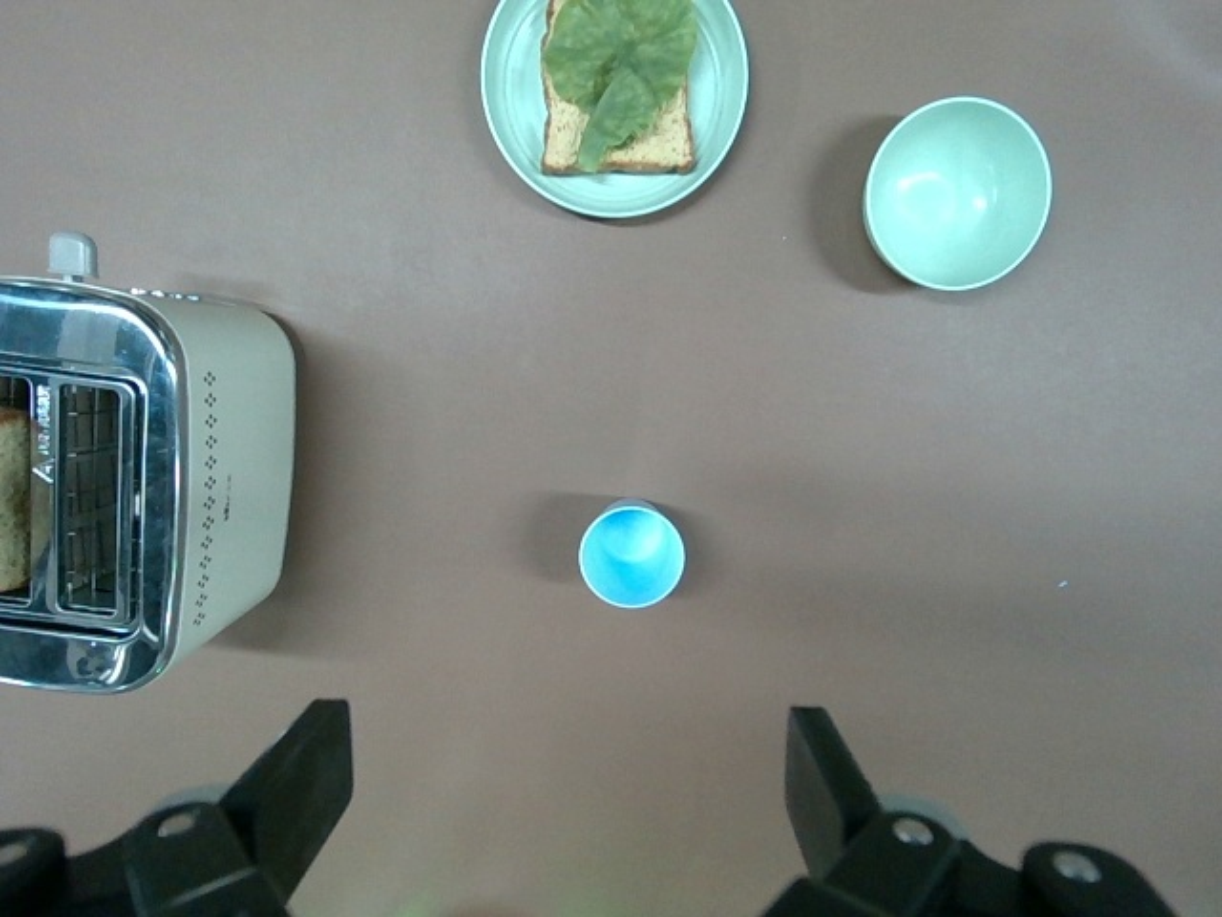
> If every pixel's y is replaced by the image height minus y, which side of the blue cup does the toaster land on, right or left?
Left.
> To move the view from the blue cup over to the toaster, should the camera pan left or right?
Left.
